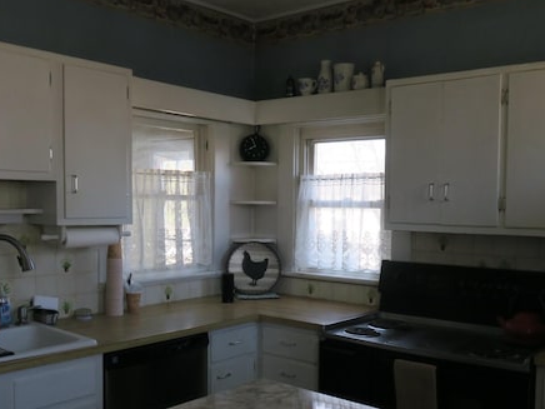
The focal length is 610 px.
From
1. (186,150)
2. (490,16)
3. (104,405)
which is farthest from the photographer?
(186,150)

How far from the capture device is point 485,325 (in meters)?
3.13

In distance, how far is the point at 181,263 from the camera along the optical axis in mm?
3865

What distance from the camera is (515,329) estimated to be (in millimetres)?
2770

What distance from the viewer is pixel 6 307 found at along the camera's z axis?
9.56 feet

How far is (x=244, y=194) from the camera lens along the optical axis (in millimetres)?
4227

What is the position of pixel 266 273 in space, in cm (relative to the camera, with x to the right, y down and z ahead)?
(-4, 46, 399)

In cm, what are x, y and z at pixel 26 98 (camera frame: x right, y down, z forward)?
(-110, -48, 278)

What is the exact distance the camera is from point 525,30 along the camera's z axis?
3.16 metres

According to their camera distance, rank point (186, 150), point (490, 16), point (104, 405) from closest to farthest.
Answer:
point (104, 405) → point (490, 16) → point (186, 150)

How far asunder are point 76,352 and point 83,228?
706 mm

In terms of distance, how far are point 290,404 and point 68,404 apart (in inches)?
46.3

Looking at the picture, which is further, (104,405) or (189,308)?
(189,308)

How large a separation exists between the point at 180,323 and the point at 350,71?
179cm

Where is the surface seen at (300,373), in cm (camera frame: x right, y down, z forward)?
(15, 91, 324)

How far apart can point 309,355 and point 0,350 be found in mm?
1508

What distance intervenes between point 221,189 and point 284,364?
1282 millimetres

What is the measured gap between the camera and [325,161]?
13.0 ft

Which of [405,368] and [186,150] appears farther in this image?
[186,150]

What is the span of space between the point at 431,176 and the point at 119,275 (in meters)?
1.76

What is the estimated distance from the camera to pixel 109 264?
3317 mm

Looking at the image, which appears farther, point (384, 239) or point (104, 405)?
point (384, 239)

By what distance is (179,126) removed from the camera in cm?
386
